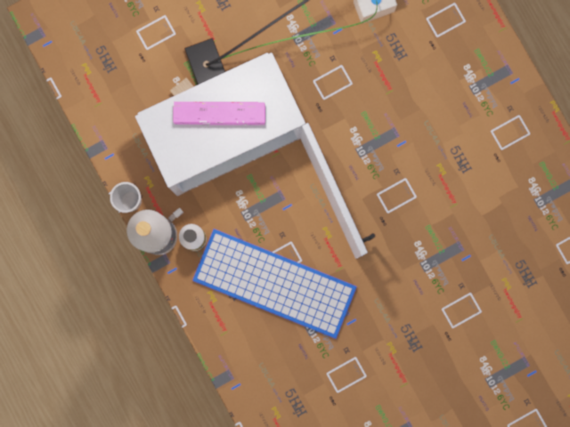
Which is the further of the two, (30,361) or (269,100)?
(30,361)

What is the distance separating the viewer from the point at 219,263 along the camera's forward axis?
283.1 cm

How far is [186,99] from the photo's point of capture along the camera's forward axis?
2.652 m

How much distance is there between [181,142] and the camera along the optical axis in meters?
2.645

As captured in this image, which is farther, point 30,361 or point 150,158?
point 30,361

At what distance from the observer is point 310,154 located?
2786 millimetres

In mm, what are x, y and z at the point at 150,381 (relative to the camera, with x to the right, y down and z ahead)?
(-377, 473, 3446)

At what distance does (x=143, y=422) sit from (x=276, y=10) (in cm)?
125.9

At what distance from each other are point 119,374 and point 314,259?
0.874 meters

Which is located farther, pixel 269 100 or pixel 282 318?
pixel 282 318

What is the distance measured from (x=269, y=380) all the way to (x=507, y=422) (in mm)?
557

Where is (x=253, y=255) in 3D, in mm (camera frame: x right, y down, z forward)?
(-73, 98, 2833)

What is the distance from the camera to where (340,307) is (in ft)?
9.266

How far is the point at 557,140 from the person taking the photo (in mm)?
2869

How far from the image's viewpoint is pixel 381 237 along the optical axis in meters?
2.853

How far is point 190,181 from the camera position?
2846mm

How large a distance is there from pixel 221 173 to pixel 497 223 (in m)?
0.654
